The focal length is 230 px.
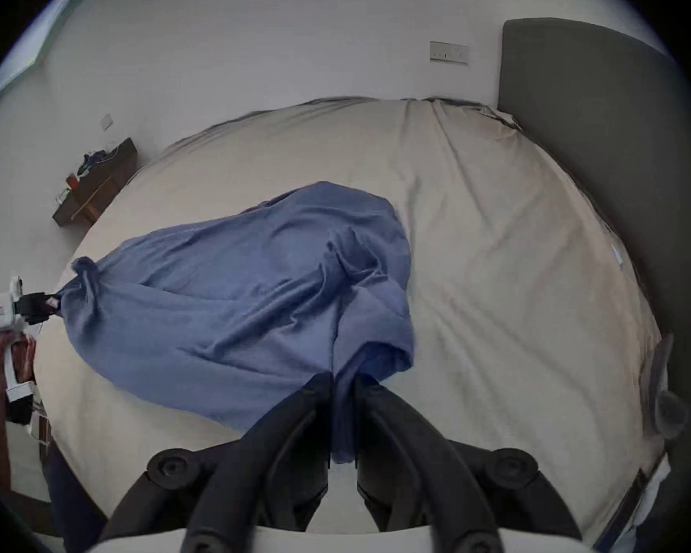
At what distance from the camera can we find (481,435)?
0.148 metres

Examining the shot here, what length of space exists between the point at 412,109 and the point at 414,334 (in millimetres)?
852

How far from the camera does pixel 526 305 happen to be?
0.697 feet

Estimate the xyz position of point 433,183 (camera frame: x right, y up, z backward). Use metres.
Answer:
(0.155, 0.165, -0.362)

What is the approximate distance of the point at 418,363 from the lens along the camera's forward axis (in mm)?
198

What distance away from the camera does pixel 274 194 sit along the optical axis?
392 millimetres

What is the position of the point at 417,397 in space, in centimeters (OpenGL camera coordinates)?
(6.6, -10.9, -18.0)

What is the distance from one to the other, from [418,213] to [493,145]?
429mm

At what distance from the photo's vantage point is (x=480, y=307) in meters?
0.222

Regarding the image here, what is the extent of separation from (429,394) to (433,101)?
113.6 centimetres

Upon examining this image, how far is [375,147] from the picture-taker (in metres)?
0.469

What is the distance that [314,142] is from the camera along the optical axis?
52.8 cm

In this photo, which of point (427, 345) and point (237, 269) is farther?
point (237, 269)

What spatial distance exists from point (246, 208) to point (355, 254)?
0.843 feet

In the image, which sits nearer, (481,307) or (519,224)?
(481,307)

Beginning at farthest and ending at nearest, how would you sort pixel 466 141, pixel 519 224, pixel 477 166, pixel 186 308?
1. pixel 466 141
2. pixel 477 166
3. pixel 519 224
4. pixel 186 308

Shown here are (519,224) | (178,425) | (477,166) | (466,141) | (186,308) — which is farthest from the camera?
(466,141)

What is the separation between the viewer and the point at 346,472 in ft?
0.483

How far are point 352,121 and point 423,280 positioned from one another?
24.22 inches

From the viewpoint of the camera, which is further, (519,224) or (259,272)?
(519,224)

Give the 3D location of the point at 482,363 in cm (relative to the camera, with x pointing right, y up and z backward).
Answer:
(13.7, -8.5, -18.7)

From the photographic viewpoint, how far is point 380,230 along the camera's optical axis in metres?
0.277

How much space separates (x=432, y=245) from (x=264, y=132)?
2.416 ft
